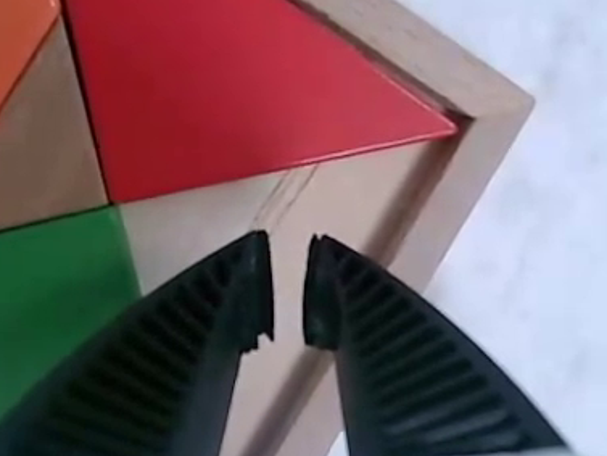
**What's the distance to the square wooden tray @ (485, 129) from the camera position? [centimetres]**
14.4

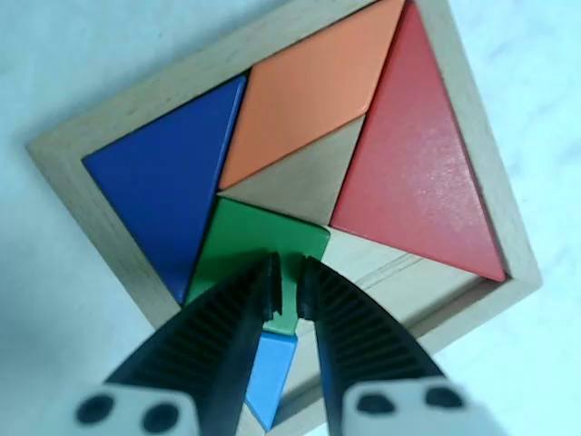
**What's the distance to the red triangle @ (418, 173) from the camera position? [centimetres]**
12.9

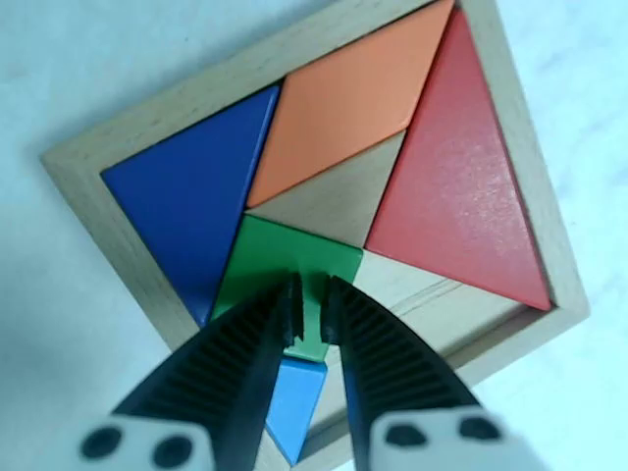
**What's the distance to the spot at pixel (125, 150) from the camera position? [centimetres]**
10.8

